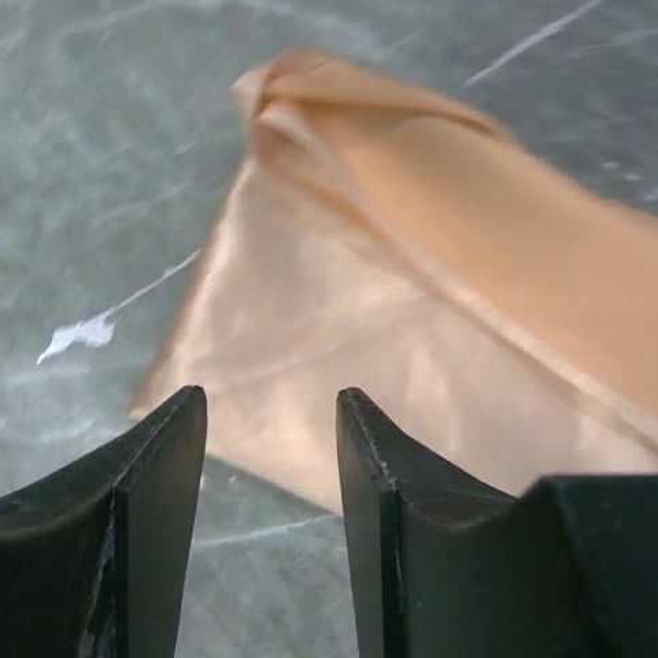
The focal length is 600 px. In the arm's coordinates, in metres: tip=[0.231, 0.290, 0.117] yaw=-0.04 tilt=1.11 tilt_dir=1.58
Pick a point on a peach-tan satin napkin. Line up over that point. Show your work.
Peach-tan satin napkin: at (570, 342)
Where the gripper would land: (306, 429)
Error right in the image ~ 0.112 m
Error up in the image ~ 0.034 m
Image right, in the arm's axes = (cos(yaw), sin(yaw)) = (cos(-0.04), sin(-0.04)) = (0.999, -0.040)
Image up, in the arm's axes = (-sin(yaw), cos(yaw)) = (0.040, 0.999)
Move = error right * image right + error up * image up = 0.112 * (0.999, -0.040) + 0.034 * (0.040, 0.999) = (0.113, 0.029) m
New position = tip + move = (0.231, 0.290) + (0.113, 0.029) = (0.344, 0.319) m
Length of the move = sqrt(0.113**2 + 0.029**2) = 0.117 m
Already lined up (within 0.02 m)? 0.117 >= 0.02, so no
